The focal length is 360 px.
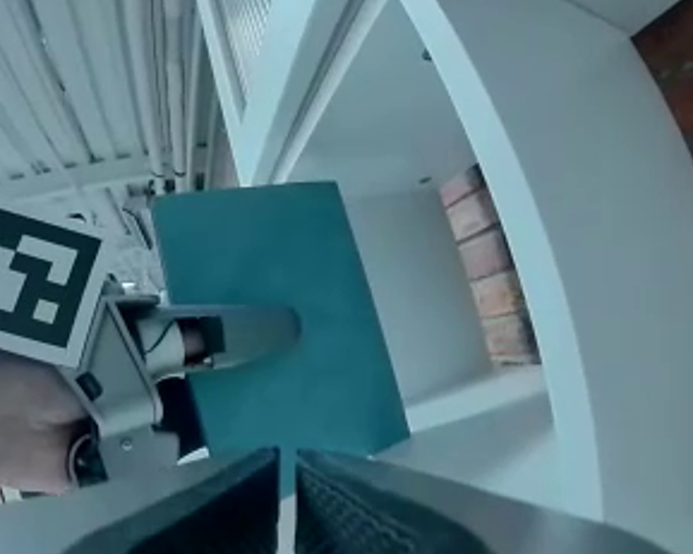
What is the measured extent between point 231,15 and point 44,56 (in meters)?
2.10

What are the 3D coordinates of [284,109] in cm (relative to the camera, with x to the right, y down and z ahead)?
(-4.0, -11.4, 23.1)

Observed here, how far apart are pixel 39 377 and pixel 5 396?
17mm

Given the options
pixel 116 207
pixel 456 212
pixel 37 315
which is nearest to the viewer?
pixel 37 315

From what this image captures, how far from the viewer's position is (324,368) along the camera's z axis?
0.766 ft

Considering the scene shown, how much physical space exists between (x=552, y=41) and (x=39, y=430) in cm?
28.5

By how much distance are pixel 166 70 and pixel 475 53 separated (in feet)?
6.37

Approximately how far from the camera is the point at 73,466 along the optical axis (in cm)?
12.4

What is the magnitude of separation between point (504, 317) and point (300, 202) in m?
0.37

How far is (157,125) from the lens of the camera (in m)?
1.94

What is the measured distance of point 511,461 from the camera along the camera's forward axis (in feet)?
0.62

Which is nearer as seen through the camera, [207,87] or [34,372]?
[34,372]

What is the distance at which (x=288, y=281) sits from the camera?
238 millimetres

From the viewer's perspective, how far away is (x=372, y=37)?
0.16 meters

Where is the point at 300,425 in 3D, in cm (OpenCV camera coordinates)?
(-2.7, 9.3, 21.6)

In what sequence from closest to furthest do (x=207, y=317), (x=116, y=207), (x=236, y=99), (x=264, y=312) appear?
(x=207, y=317), (x=264, y=312), (x=236, y=99), (x=116, y=207)

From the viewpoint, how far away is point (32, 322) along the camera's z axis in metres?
0.11

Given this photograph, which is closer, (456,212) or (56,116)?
(456,212)

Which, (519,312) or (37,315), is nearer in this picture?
(37,315)

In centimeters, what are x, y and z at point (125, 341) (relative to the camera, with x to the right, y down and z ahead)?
(-8.9, 2.7, 13.0)

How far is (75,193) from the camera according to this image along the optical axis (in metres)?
2.49

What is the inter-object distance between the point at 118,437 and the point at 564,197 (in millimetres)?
200

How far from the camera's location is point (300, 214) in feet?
0.83
